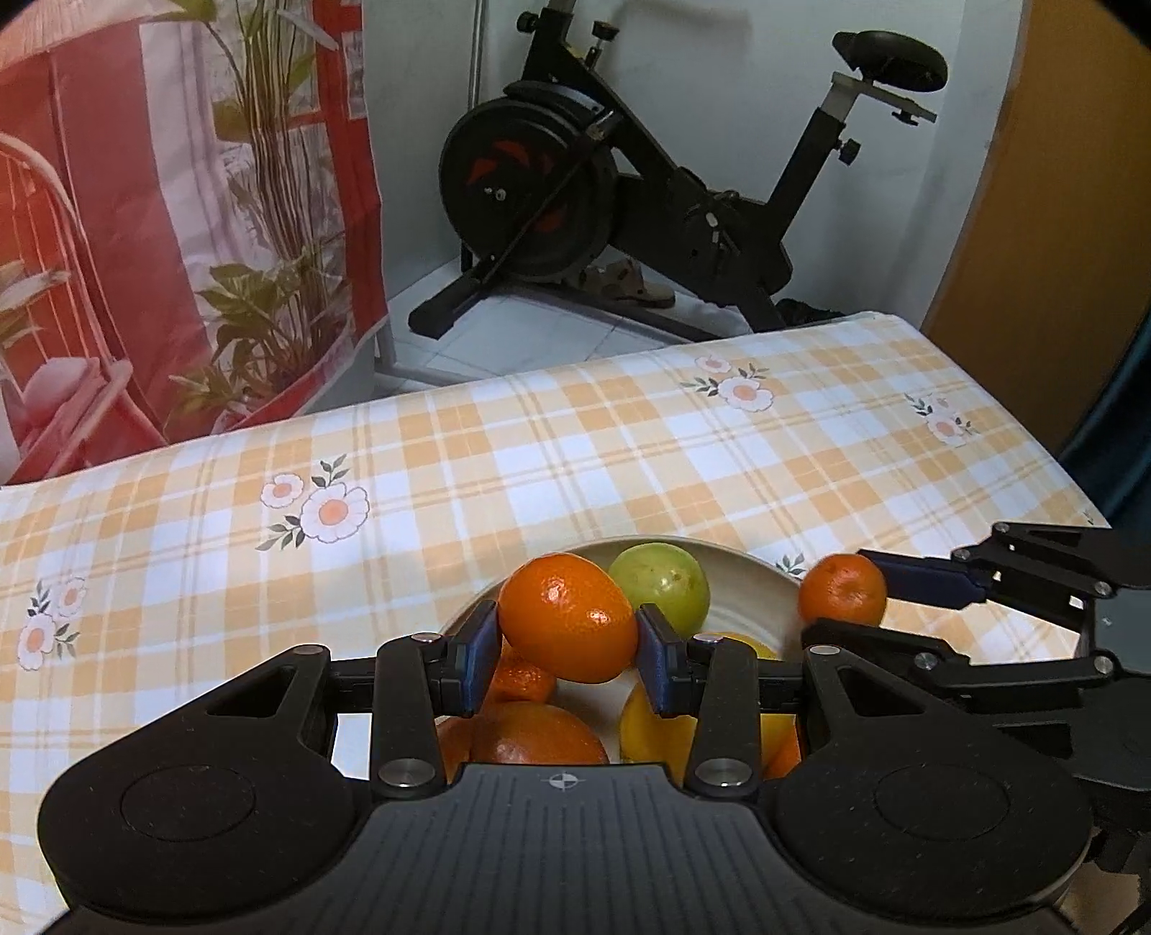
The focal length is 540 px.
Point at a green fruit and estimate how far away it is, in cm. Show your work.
Position in the image: (653, 572)
Opposite edges: (618, 555), (708, 608)
Size in pixels = sqrt((708 - 618)^2 + (608 - 555)^2) = 104 px
True size ≈ 4.0 cm
Depth = focal length * true size / size in pixels = 540 * 4.0 / 104 = 20.8 cm
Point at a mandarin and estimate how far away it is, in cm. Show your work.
Position in the image: (565, 615)
Opposite edges: (519, 568), (620, 673)
Size in pixels = sqrt((620 - 519)^2 + (673 - 568)^2) = 146 px
True size ≈ 4.0 cm
Depth = focal length * true size / size in pixels = 540 * 4.0 / 146 = 14.8 cm
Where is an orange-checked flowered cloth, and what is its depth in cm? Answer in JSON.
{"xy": [153, 576], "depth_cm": 22.5}
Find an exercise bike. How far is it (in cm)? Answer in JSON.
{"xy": [533, 190], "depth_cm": 106.1}
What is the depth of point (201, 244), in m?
0.464
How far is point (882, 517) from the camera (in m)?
0.276
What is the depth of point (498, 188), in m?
1.097
